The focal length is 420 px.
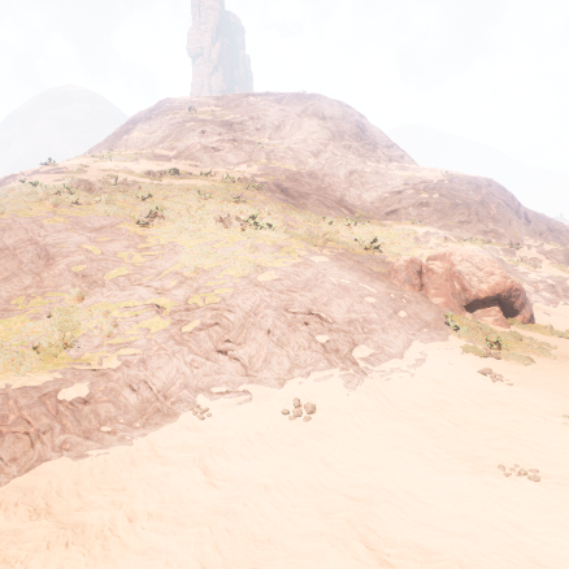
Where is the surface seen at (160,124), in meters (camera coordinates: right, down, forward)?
(-13.09, -16.60, 45.60)

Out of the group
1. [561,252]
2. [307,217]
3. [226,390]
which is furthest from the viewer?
[561,252]

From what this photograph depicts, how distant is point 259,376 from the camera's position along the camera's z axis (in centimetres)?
943

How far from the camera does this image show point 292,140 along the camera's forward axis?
42173mm

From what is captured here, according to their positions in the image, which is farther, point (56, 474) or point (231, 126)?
point (231, 126)

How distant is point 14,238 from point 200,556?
35.5ft

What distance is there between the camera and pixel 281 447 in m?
7.19

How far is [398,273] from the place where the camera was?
1535 centimetres

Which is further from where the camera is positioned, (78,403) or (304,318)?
(304,318)

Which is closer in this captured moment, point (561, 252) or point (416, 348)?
point (416, 348)

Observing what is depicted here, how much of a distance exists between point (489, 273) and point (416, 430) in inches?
373

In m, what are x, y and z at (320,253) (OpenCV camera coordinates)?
(1.28, -1.04, 15.34)

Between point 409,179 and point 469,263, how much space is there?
24166 mm

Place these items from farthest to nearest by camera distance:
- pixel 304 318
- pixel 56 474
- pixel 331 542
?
pixel 304 318, pixel 56 474, pixel 331 542

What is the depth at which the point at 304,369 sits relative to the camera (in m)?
9.76

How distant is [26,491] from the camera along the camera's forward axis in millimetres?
5892

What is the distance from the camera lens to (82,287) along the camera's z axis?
1096 cm

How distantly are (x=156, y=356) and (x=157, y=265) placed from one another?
4.08 meters

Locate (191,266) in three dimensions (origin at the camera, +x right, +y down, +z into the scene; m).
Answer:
(-2.60, -0.45, 11.67)

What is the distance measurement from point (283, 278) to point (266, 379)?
3908mm

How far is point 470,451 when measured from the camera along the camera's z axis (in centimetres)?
720

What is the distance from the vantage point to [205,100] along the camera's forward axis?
6102 cm

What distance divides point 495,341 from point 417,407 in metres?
5.44
